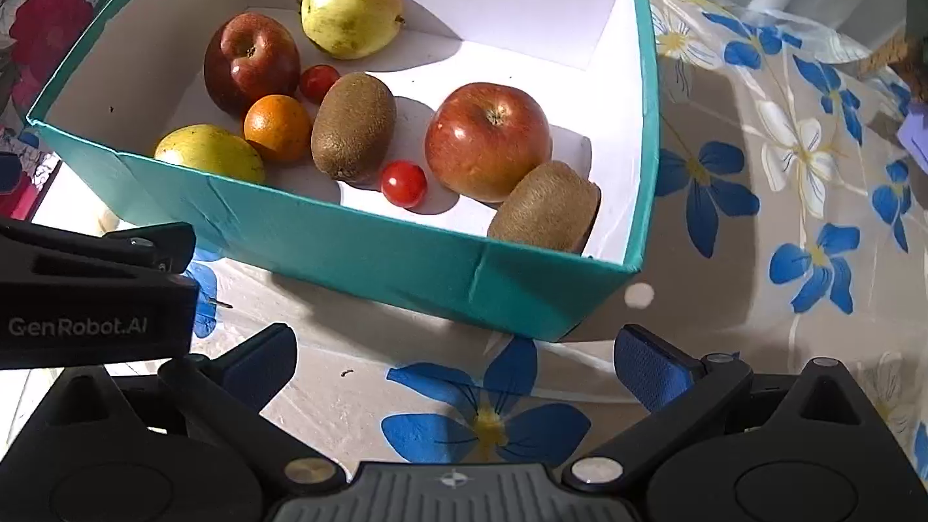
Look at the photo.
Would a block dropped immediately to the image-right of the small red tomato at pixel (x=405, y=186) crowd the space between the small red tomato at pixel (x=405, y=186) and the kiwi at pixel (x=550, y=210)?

yes

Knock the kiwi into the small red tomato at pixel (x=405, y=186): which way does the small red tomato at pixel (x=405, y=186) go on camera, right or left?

left

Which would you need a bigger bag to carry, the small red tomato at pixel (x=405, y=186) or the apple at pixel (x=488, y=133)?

the apple

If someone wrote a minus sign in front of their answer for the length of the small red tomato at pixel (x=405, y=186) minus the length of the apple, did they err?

no

